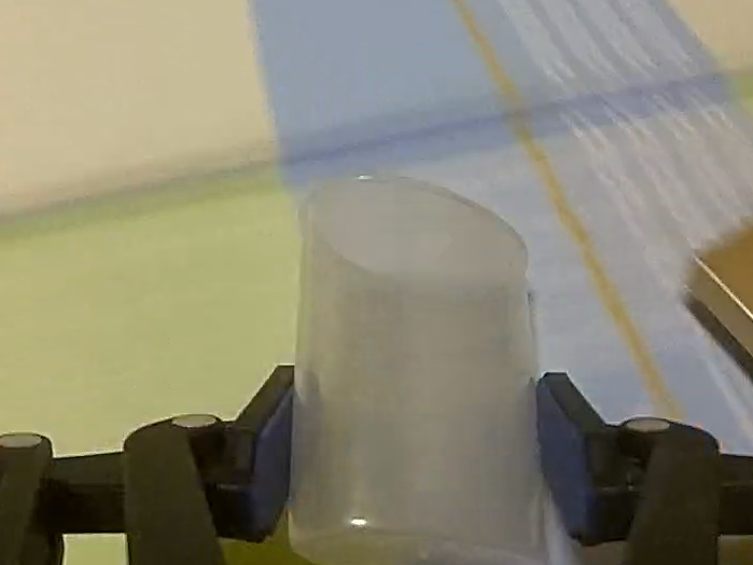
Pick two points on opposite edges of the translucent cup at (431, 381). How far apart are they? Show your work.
Real size ≈ 4.3 cm
Edges: (296, 381), (534, 381)
Apparent size = 534 - 296 = 238 px
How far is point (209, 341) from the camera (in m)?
0.18
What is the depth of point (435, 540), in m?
0.12
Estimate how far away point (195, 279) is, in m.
0.20
